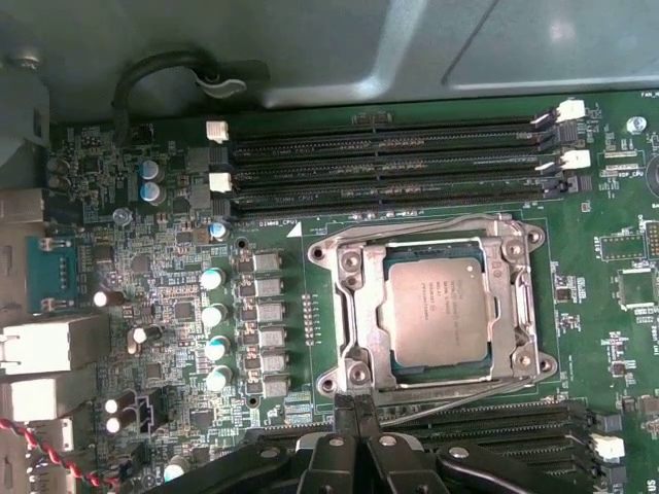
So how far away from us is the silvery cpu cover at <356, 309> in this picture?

about 6.6 in

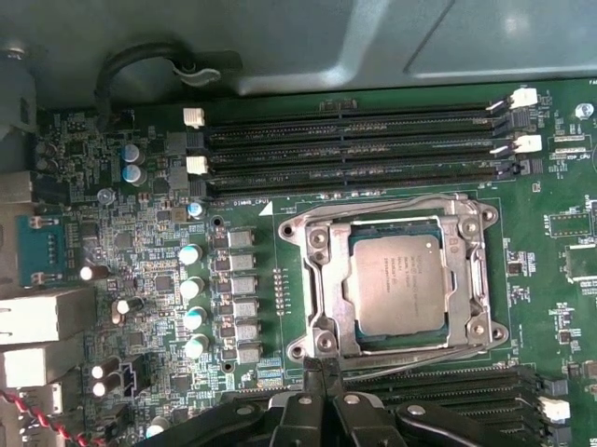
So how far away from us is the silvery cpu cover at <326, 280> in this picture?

about 6.4 in

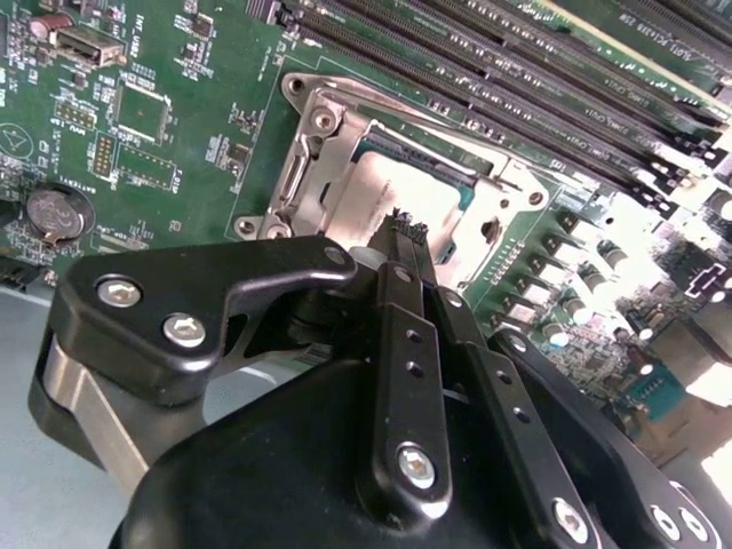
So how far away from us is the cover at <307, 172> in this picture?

about 6.2 in

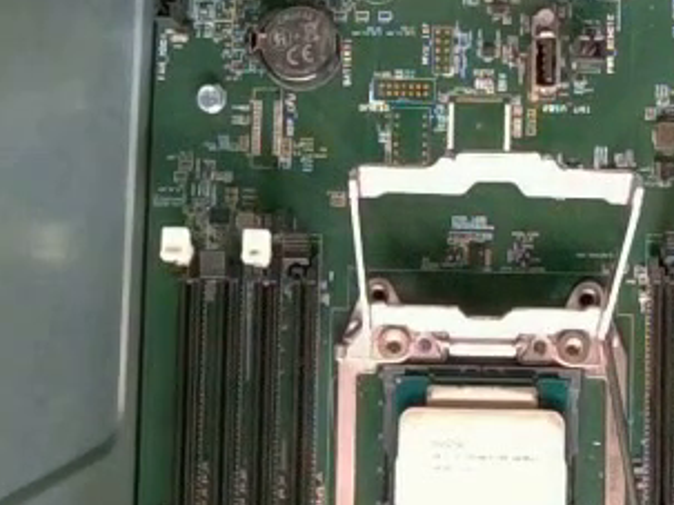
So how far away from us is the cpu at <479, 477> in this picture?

about 8.8 in

